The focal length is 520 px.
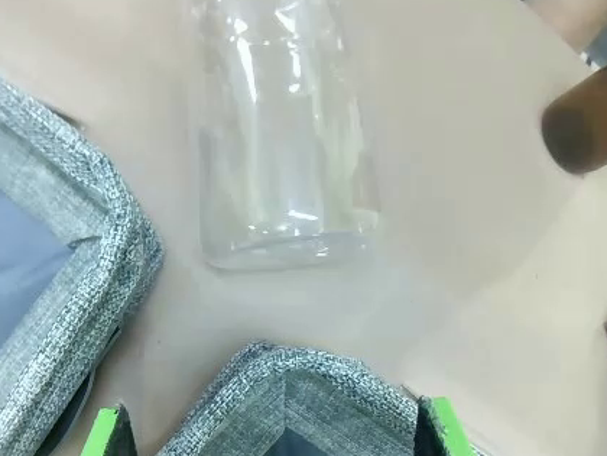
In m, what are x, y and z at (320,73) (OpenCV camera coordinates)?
(0.011, -0.091, 0.298)

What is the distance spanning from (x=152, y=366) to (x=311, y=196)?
12.0cm

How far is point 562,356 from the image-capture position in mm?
295

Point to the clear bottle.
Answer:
(275,107)

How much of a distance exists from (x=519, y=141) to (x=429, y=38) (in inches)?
3.46

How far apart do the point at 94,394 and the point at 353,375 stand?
135 mm

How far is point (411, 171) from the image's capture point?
0.297m

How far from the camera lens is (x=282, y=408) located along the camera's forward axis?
23.6 centimetres

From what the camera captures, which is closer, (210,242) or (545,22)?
(210,242)

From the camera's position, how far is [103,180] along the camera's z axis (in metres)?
0.166

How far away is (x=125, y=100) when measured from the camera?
268 mm

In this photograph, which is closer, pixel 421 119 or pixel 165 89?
pixel 165 89

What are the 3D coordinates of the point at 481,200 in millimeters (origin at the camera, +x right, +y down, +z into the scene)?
(108, -18, 304)

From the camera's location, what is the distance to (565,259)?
31.0 cm

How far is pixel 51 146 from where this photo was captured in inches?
6.73

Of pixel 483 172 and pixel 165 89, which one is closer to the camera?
pixel 165 89

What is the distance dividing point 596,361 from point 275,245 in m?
0.224

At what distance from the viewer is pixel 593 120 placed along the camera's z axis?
0.287 meters
